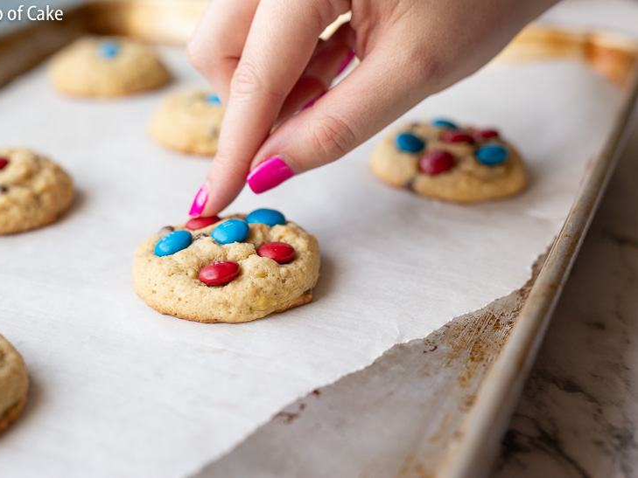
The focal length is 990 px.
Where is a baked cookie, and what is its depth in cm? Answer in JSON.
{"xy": [227, 266], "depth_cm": 32.8}
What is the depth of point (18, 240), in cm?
37.5
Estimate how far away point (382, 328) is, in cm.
32.5
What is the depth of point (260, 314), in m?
0.327
